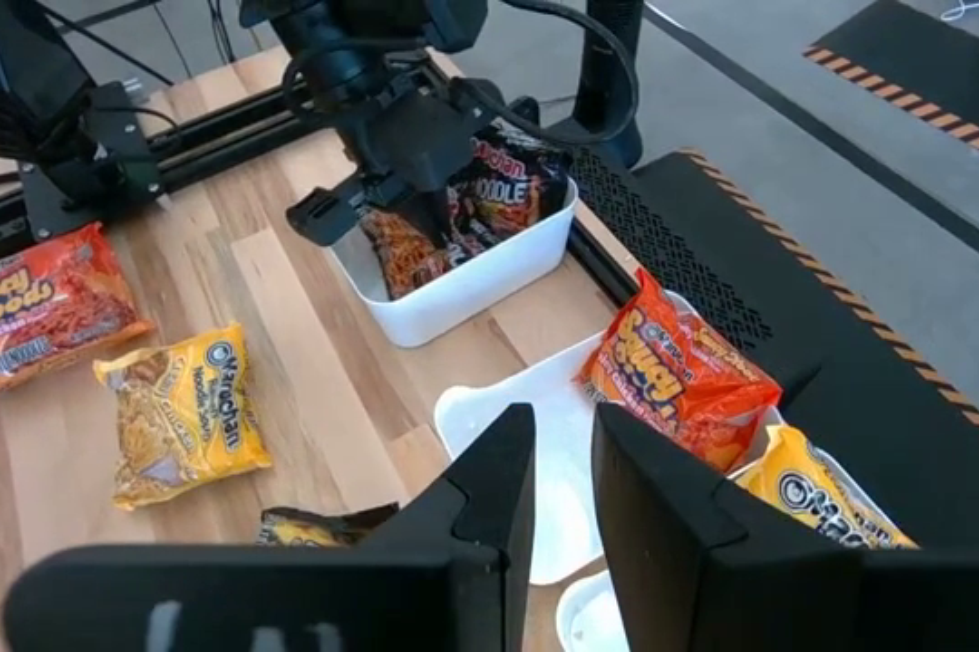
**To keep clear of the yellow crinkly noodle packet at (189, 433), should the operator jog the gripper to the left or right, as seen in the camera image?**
right

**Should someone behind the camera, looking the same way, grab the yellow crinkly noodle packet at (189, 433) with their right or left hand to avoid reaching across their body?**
left

